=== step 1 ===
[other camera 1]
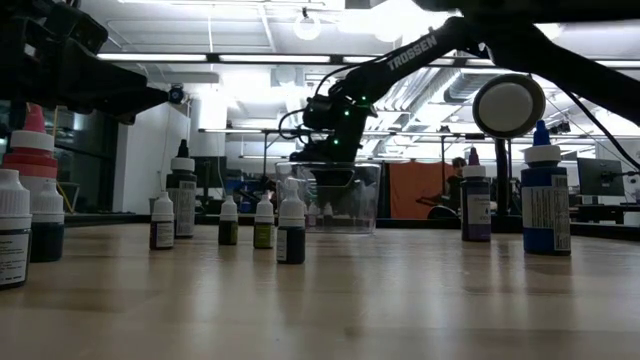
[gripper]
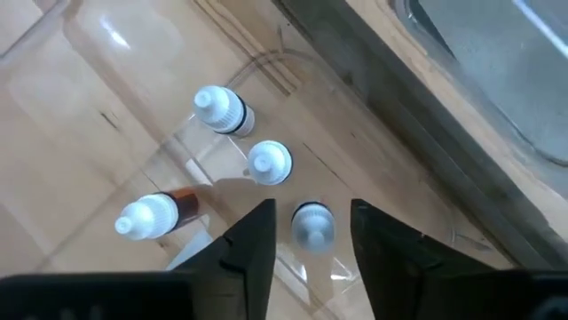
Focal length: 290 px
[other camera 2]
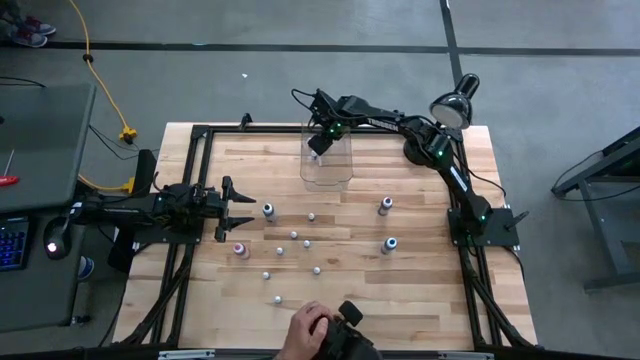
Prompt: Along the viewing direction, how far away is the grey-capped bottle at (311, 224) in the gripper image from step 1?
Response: 10 cm.

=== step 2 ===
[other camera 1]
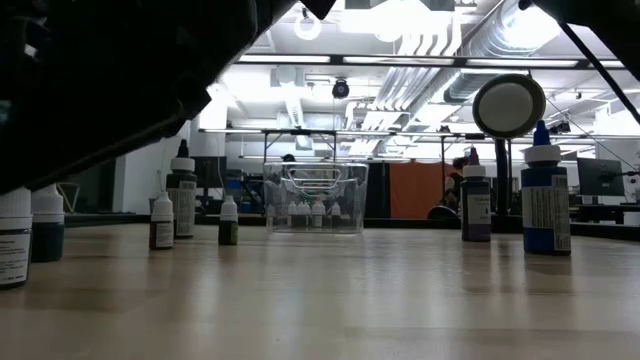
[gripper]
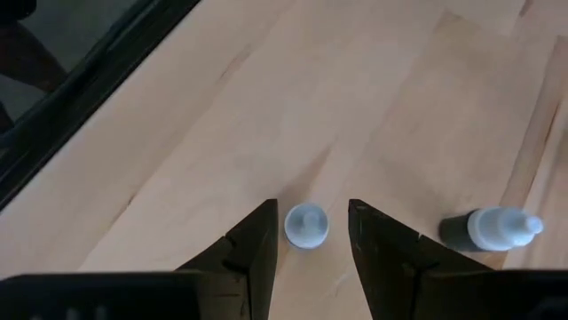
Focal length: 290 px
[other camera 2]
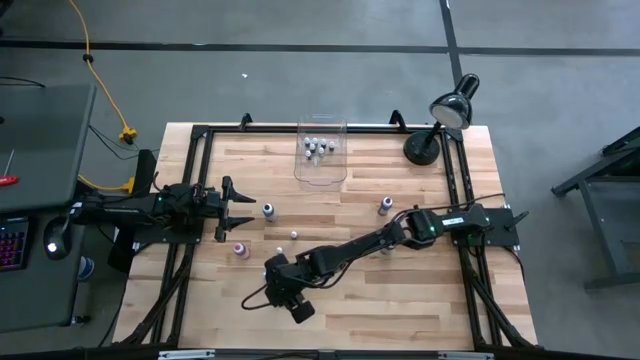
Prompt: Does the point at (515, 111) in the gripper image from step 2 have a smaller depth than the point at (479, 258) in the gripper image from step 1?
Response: No.

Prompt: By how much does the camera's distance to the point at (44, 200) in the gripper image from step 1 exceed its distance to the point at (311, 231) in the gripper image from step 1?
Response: 5 cm.

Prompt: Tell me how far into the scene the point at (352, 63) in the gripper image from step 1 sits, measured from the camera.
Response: 13 cm.

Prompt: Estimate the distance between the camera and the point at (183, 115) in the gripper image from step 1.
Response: 15 cm.

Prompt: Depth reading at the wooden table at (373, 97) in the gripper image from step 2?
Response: 17 cm.

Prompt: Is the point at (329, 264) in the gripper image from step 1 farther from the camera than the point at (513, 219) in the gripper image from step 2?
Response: Yes.

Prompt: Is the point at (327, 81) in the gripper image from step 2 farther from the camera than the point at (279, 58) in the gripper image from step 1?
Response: Yes.

